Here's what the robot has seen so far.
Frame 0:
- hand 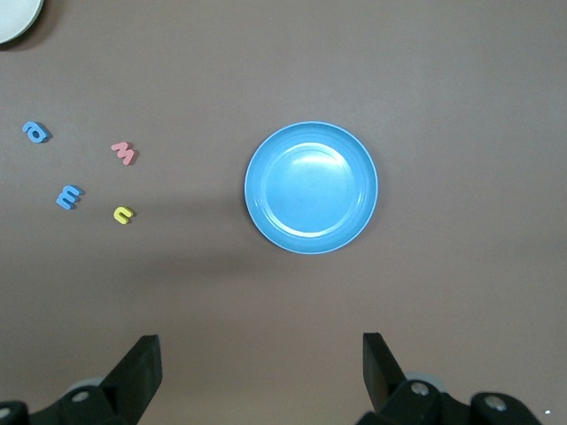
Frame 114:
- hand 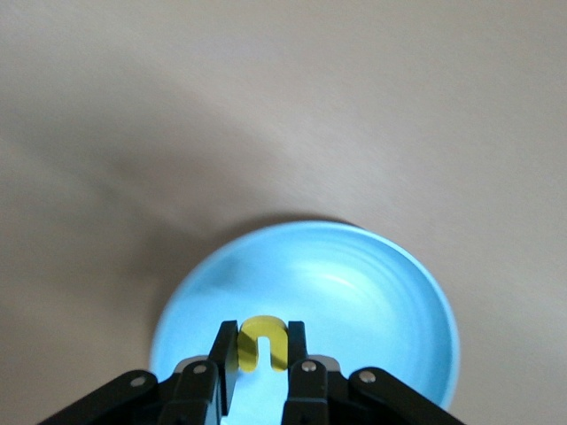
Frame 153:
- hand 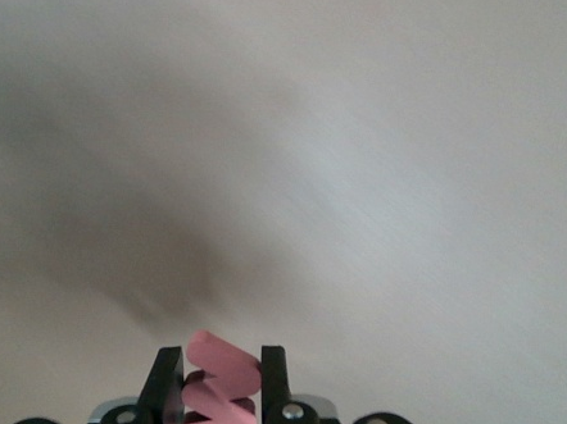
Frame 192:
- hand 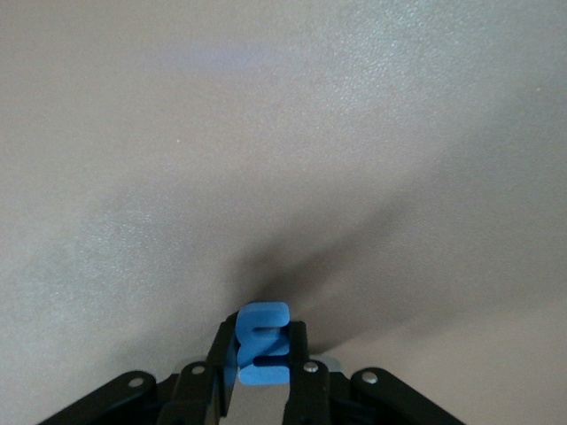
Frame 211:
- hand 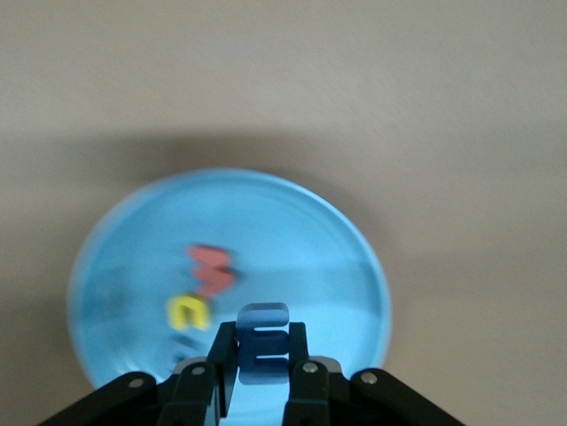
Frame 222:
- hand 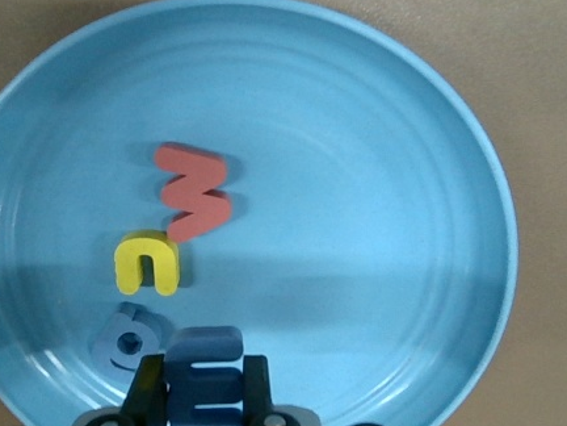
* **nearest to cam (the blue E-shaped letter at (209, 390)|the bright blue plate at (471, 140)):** the blue E-shaped letter
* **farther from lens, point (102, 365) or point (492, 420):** point (492, 420)
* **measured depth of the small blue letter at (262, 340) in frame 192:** 13.7 cm
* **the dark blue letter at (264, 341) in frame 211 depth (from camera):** 14.1 cm
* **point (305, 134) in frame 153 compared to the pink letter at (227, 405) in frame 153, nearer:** the pink letter at (227, 405) in frame 153
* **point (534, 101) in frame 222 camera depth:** 18.3 cm
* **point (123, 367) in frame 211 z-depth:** 22.9 cm
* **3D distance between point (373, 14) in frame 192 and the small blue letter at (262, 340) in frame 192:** 13.6 cm
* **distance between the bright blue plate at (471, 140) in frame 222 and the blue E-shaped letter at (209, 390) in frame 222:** 11.0 cm
